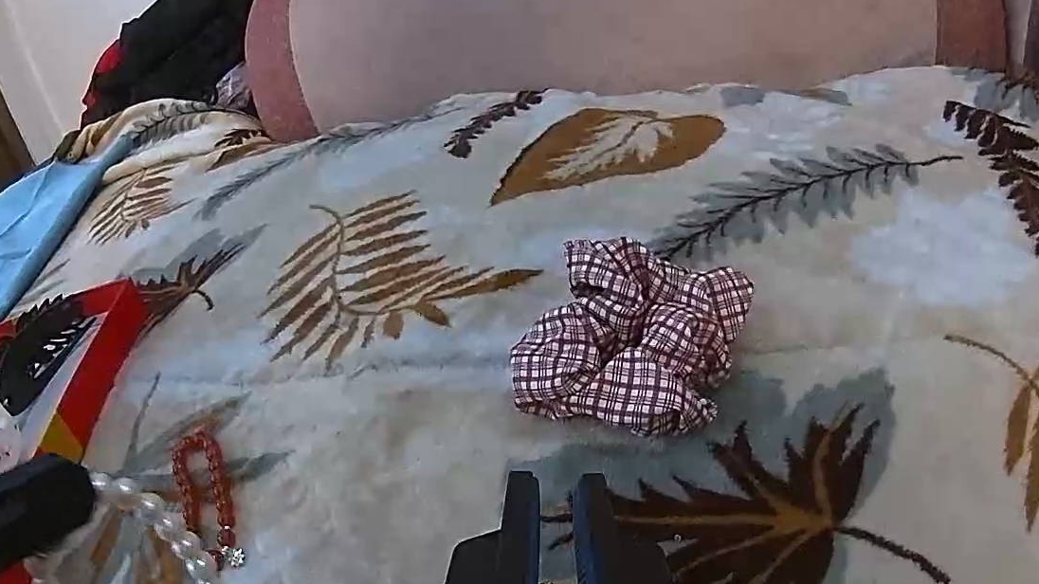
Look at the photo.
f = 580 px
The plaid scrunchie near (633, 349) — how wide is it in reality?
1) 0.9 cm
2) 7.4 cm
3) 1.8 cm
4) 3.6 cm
2)
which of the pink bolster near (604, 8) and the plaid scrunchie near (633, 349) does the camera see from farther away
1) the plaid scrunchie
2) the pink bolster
2)
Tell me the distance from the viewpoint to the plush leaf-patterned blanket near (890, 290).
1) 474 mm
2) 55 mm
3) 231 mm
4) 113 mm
3)
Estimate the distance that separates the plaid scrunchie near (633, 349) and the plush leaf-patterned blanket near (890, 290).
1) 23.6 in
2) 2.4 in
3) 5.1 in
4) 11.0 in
3)
